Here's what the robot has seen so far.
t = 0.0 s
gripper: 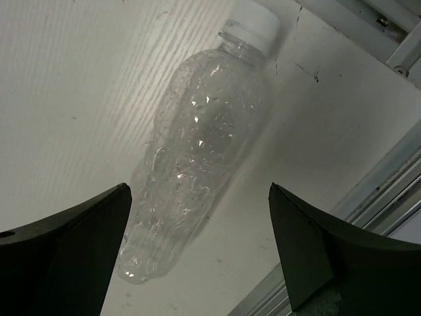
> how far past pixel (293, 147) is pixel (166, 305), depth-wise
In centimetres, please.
8.7
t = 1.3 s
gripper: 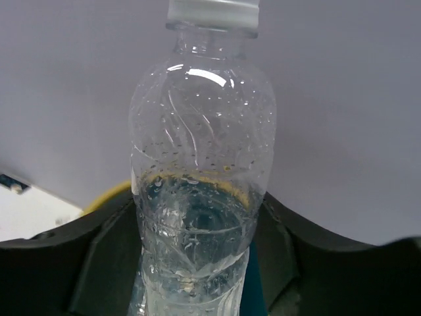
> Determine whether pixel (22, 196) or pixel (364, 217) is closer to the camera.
pixel (364, 217)
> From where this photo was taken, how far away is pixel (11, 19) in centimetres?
43.2
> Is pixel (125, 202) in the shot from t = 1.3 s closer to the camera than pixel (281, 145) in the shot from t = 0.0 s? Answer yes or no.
yes
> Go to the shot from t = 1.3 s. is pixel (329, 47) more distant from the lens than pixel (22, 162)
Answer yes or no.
no
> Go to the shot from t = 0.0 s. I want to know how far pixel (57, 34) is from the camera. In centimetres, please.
19.5
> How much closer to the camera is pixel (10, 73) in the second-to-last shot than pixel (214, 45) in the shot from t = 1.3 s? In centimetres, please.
11.6
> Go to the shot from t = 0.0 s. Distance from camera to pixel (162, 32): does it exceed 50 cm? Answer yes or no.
no
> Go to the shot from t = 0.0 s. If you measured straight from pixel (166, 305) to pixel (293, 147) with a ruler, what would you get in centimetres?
22.9
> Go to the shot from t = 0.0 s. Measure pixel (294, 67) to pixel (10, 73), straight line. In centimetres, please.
22.8
